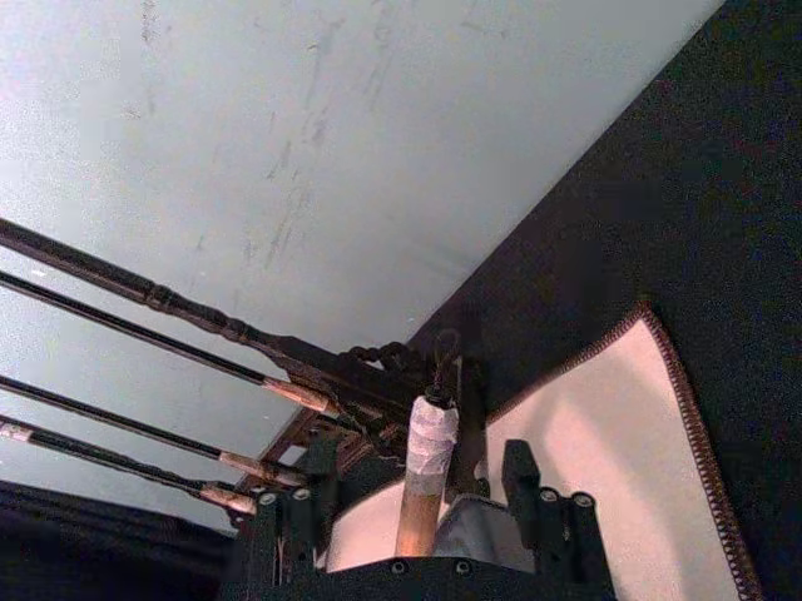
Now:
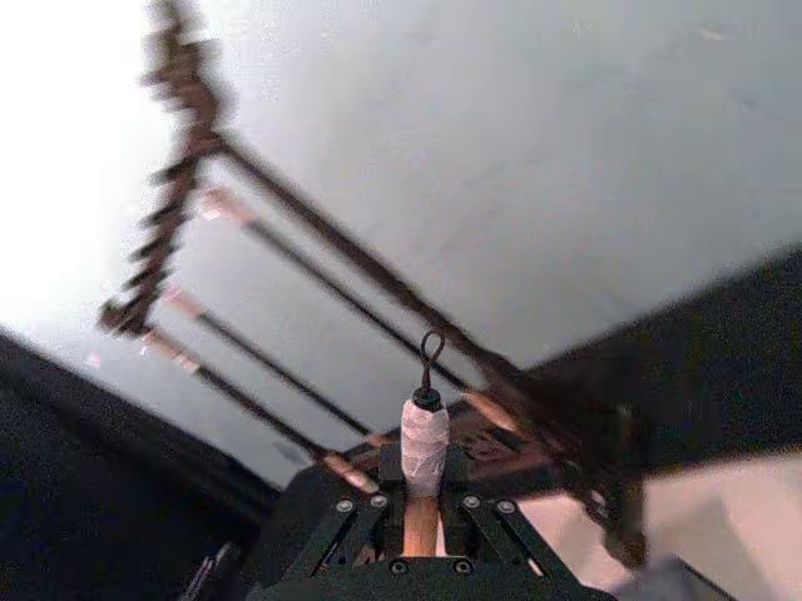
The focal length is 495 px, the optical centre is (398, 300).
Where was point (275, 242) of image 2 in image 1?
[3, 278]
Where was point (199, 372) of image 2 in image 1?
[34, 440]
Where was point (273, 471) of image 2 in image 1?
[217, 519]
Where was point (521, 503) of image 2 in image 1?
[401, 482]
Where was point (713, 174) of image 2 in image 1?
[480, 109]
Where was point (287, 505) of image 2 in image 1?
[238, 550]
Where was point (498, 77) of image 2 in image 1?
[243, 60]
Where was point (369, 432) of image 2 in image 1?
[220, 452]
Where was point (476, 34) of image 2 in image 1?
[204, 21]
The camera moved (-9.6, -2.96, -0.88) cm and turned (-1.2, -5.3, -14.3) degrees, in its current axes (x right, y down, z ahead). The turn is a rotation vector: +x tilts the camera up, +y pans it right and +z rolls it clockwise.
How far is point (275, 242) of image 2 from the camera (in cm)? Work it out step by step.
Match in image 1: (3, 278)
Lens distortion: small
With the camera's turn undone = (3, 278) rotated by (1.2, 5.3, 14.3) degrees = (89, 184)
Disparity in x = 89 − 275 = -186 px
Pixels from centre = 89 − 398 = -309 px
Depth = (focal length × move right − pixels from centre × move ahead) / disparity = (495 × (-9.6) − (-309) × (-0.88)) / (-186) = (-4752 − 271.92) / (-186) = -5023.92 / (-186) = 27.0 cm
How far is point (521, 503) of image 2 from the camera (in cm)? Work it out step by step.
Match in image 1: (401, 482)
Lens distortion: small
With the camera's turn undone = (401, 482) rotated by (1.2, 5.3, 14.3) degrees = (403, 471)
Disparity in x = 403 − 521 = -118 px
Pixels from centre = 403 − 398 = 5 px
Depth = (focal length × move right − pixels from centre × move ahead) / disparity = (495 × (-9.6) − 5 × (-0.88)) / (-118) = (-4752 − (-4.4)) / (-118) = -4747.6 / (-118) = 40.2 cm
